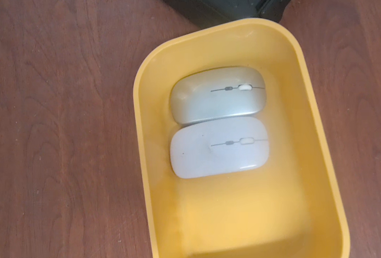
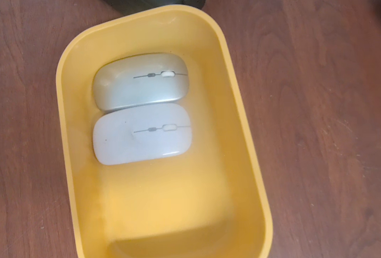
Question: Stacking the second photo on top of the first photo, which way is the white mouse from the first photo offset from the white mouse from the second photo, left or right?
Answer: right

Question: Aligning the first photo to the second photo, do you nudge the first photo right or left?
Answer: left

